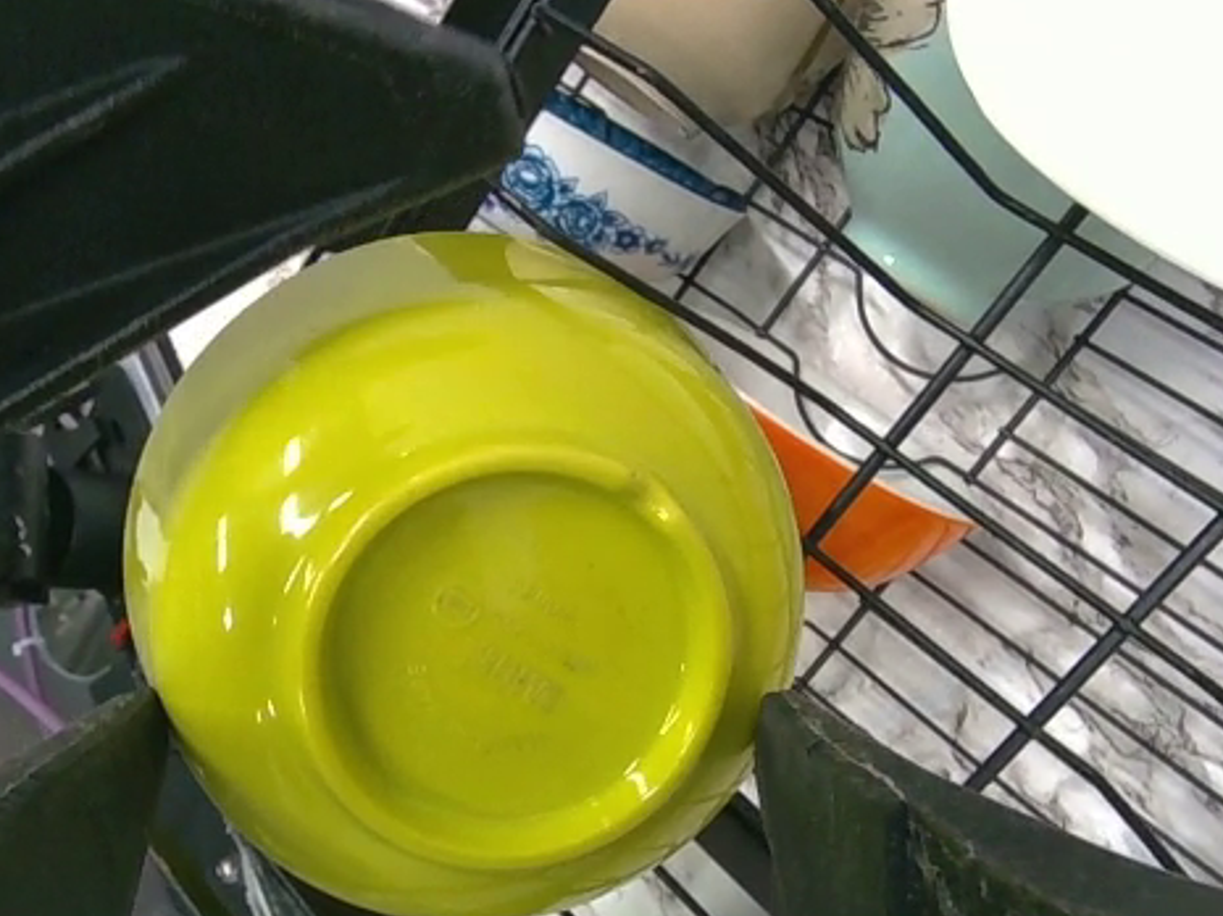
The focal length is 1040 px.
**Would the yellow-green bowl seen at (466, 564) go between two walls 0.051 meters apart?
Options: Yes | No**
No

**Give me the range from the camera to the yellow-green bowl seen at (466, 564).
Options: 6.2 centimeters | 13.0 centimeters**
13.0 centimeters

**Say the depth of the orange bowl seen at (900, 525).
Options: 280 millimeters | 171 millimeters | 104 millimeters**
280 millimeters

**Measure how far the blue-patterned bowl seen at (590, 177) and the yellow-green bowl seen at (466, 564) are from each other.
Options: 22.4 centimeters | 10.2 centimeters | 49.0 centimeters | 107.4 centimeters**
22.4 centimeters

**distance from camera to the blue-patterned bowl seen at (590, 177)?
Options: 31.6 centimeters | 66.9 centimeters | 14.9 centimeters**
31.6 centimeters

